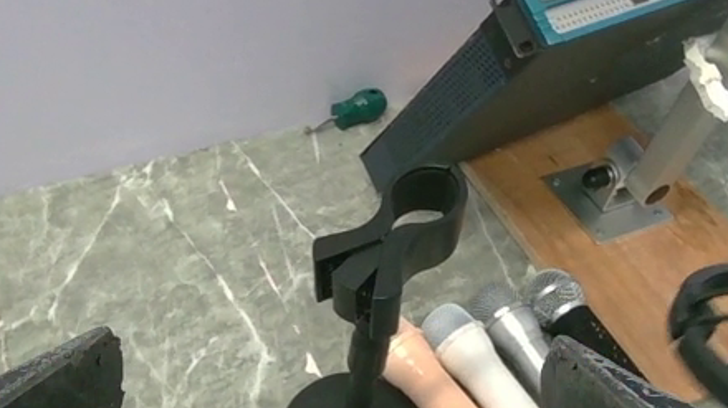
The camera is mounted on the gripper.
[request] Tell me whether the jaws would still fall short of the white shaft located at (467, 352) once pushed 9 centimetres along their axis. (yes/no)
[reply] Yes.
[request] How far left or right of the fingertips is the white shaft located at (467, 352)? Round it. Tell me briefly.
[reply] About 9 centimetres right, I think.
